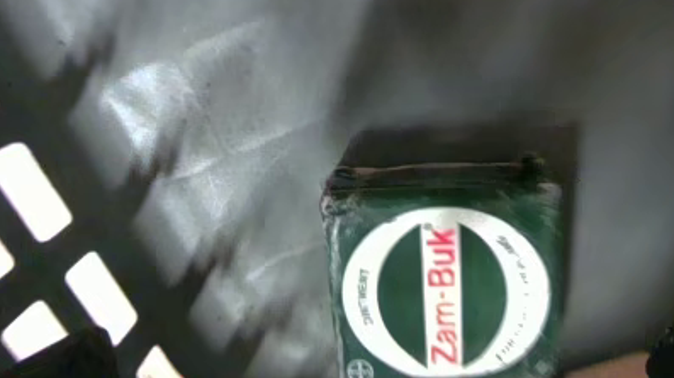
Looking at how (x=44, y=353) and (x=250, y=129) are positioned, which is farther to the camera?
(x=250, y=129)

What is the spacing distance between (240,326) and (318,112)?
3.06 inches

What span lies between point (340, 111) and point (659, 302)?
0.116m

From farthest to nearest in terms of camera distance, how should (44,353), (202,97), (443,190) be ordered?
(202,97), (443,190), (44,353)

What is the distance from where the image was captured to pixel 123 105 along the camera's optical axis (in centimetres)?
16.4

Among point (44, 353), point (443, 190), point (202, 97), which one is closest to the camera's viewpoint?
point (44, 353)

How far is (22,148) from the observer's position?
15.0 centimetres

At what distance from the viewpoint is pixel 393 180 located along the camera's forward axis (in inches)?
5.91

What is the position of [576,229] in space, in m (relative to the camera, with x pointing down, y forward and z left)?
(0.013, 0.164, -0.073)

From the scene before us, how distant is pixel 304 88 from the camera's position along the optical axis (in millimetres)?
157

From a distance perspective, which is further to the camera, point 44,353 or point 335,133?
point 335,133

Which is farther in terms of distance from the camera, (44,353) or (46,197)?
(46,197)

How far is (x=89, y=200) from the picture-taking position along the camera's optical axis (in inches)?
6.53

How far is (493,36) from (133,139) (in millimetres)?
108

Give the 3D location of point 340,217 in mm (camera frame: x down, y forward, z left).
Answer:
(7, 144, -1)

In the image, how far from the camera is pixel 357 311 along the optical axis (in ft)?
0.502

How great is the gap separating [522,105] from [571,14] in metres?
0.028

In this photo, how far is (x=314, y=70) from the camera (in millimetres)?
155

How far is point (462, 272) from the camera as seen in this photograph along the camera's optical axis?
14.4 cm

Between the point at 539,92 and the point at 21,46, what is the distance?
144mm

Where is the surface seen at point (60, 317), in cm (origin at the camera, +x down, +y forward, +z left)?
(3.3, 14.6, 7.0)

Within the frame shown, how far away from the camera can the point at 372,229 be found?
143 mm

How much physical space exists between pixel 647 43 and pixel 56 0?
162mm
